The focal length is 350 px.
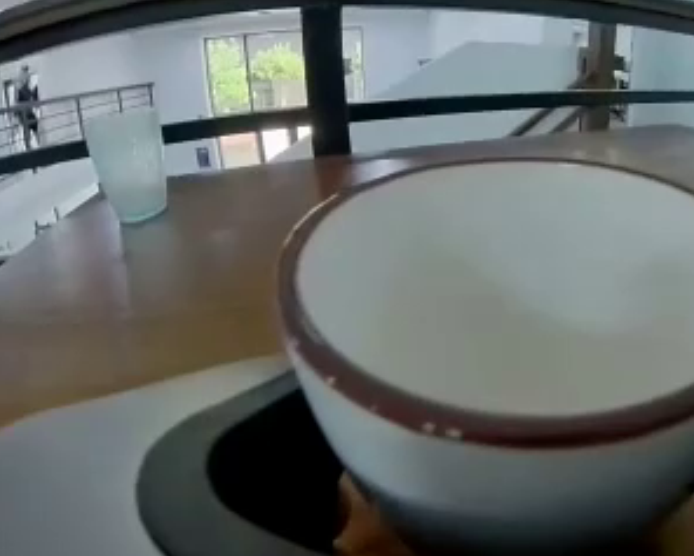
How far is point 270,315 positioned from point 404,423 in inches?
6.10

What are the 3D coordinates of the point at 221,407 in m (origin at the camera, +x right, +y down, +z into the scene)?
(-0.035, 0.036, 0.107)

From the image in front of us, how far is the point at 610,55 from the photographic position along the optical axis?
1509 mm

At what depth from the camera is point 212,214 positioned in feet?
1.177

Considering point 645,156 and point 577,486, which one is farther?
point 645,156

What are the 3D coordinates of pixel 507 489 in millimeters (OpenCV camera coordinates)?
(27, 43, 63)

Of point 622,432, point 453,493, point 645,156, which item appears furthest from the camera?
point 645,156

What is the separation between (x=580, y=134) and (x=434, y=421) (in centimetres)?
56.3

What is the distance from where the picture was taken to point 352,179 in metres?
0.392

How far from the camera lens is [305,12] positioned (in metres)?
0.443

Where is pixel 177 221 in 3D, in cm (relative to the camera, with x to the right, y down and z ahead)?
(-16.3, -4.6, 35.6)

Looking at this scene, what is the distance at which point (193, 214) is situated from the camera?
0.366m

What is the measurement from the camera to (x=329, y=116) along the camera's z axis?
0.519m

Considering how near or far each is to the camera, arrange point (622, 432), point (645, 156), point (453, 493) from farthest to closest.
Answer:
point (645, 156) > point (453, 493) > point (622, 432)

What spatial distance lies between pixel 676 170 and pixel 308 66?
0.521 m

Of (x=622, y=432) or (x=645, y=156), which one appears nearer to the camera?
(x=622, y=432)

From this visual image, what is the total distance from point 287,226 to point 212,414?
0.220m

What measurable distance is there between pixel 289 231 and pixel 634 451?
278 millimetres

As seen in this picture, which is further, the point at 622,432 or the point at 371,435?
the point at 371,435

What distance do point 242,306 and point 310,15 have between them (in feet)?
1.431

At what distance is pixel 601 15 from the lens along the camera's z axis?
1.329ft

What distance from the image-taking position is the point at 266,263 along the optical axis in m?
0.261

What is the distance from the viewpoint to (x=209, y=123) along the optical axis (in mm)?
542
